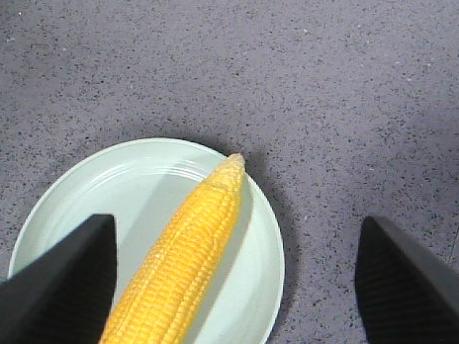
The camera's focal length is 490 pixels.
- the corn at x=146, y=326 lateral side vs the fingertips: left
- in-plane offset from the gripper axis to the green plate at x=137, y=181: 8 cm left, 11 cm down
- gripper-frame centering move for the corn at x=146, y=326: 6 cm left, 15 cm down
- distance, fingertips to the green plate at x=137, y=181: 29 cm
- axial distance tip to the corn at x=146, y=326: 14 cm
